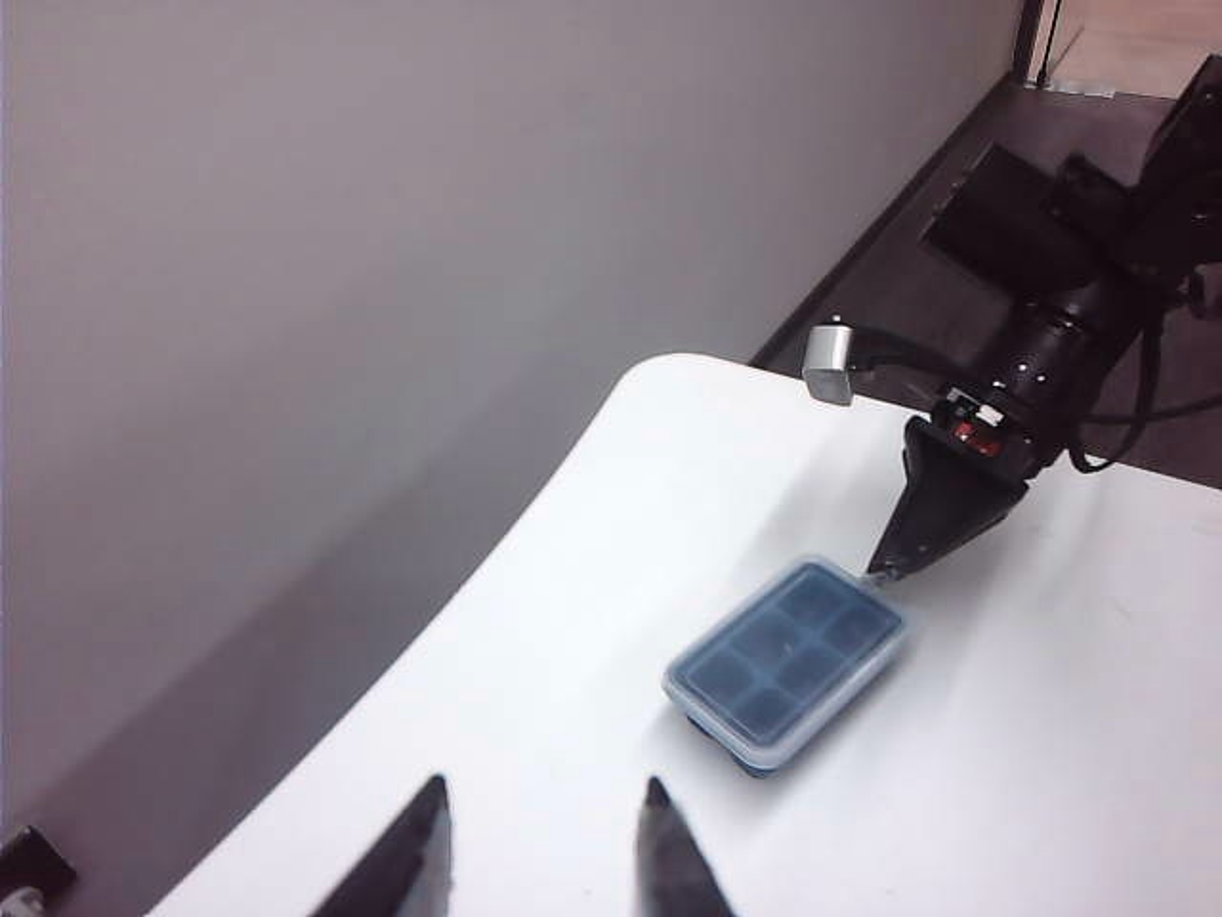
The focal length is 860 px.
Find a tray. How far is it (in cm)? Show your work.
Pixel: (787, 661)
Edges: (738, 610), (839, 711)
Apparent size = √((839 − 738)² + (711 − 610)²) = 143 px
Real size ≈ 6.7 cm
Distance = focal length × real size ÷ apparent size = 860 × 6.7 ÷ 143 = 40.3 cm
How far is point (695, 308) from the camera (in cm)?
148.7
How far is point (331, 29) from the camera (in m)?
0.71
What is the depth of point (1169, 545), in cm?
49.6
